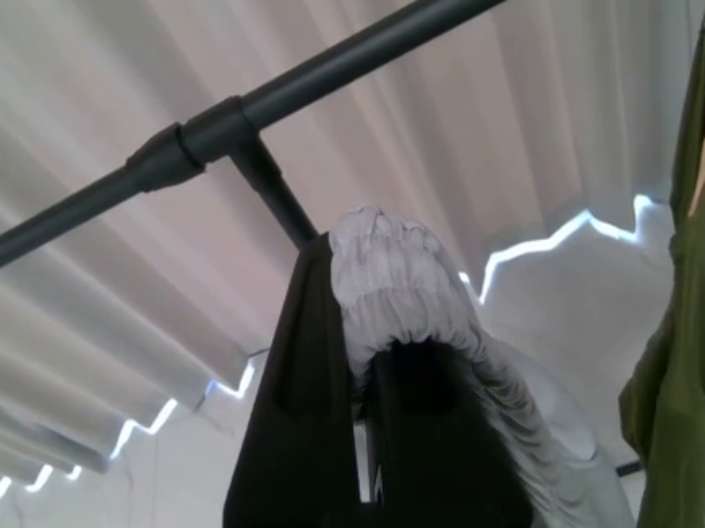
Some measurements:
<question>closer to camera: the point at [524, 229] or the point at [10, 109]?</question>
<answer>The point at [10, 109].</answer>
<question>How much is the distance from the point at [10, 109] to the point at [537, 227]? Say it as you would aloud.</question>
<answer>One hundred thirty-one centimetres.</answer>
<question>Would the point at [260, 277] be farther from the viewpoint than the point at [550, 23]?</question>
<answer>Yes.</answer>
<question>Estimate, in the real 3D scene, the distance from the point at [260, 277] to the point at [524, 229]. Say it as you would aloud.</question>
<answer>Seventy-four centimetres.</answer>
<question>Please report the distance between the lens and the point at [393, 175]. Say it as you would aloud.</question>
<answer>One hundred thirty centimetres.</answer>
